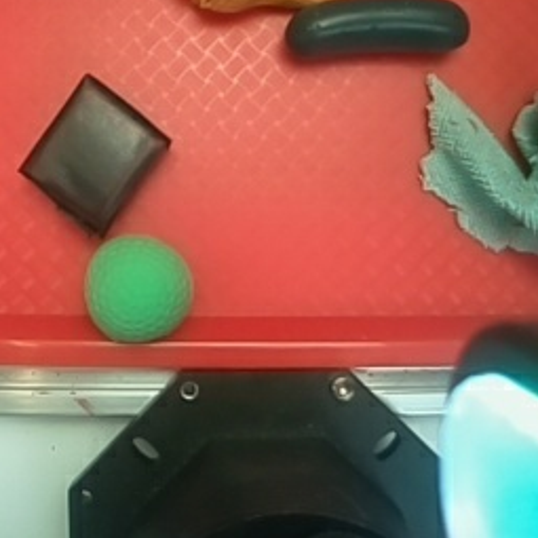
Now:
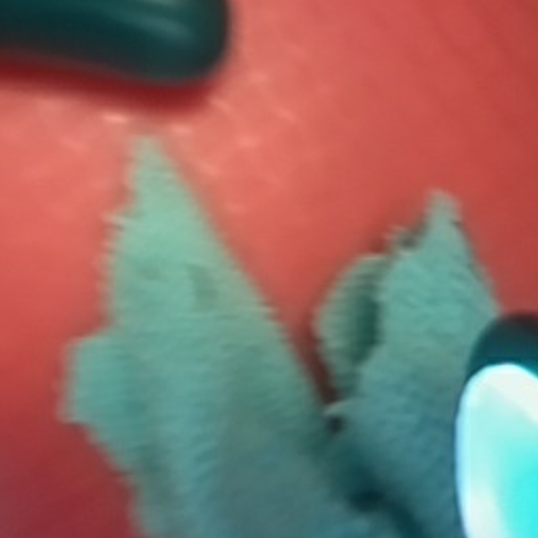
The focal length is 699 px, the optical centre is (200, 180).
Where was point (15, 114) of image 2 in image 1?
[377, 74]
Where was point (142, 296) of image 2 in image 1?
[451, 132]
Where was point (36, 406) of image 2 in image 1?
[410, 186]
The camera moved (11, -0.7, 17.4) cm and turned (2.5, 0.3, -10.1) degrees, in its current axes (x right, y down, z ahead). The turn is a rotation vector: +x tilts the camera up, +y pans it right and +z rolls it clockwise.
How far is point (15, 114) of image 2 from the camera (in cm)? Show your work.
In image 1: (377, 74)
Lens distortion: small
Corrected for the turn = (377, 74) rotated by (-2.5, -0.3, 10.1) degrees = (385, 137)
Shift in x = 385 - 15 = 370 px
Pixels from centre = 385 - 200 = 185 px
Depth = (focal length · move right - pixels from centre · move ahead) / shift = (699 · 11 - 185 · 17.4) / 370 = (7689 - 3219) / 370 = 4470 / 370 = 12.1 cm
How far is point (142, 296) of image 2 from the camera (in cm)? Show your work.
In image 1: (451, 132)
Lens distortion: small
Corrected for the turn = (451, 132) rotated by (-2.5, -0.3, 10.1) degrees = (449, 207)
Shift in x = 449 - 142 = 307 px
Pixels from centre = 449 - 200 = 249 px
Depth = (focal length · move right - pixels from centre · move ahead) / shift = (699 · 11 - 249 · 17.4) / 307 = (7689 - 4332.6) / 307 = 3356.4 / 307 = 10.9 cm
